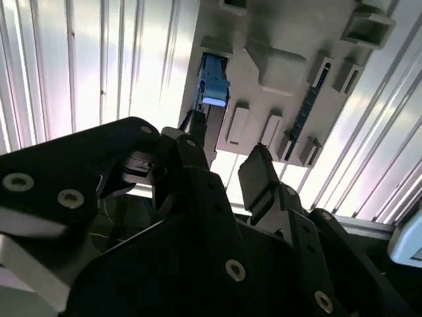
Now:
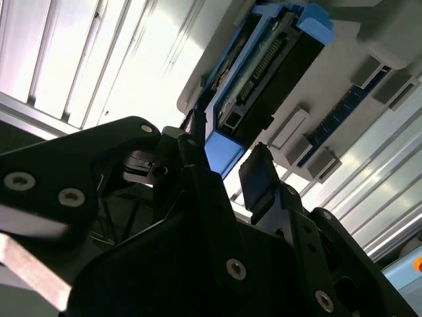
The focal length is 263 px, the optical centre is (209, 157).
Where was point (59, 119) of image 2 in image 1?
hidden
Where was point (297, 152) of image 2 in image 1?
[283, 148]
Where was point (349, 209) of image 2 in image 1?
[353, 181]
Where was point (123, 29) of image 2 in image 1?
[122, 96]
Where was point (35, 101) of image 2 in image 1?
hidden
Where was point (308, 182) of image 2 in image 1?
[305, 168]
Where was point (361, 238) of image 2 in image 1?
[376, 204]
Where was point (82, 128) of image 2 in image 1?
hidden
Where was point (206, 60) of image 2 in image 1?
[187, 100]
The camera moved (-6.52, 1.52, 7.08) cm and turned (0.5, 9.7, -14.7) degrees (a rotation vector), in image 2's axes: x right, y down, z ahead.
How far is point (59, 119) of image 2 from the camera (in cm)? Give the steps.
In image 1: hidden, so can't triangulate
Estimated depth ≈ 31.2 cm
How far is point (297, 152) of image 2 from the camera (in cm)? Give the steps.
In image 1: (283, 148)
Lens distortion: small
Without the rotation = (283, 148) rotated by (-0.5, -9.7, 14.7) degrees = (237, 163)
Shift in x = 237 − 297 = -60 px
Pixels from centre = 237 − 209 = 28 px
Depth = (focal length × move right − pixels from centre × move ahead) / shift = (263 × (-6.52) − 28 × 7.08) / (-60) = (-1714.76 − 198.24) / (-60) = -1913 / (-60) = 31.9 cm
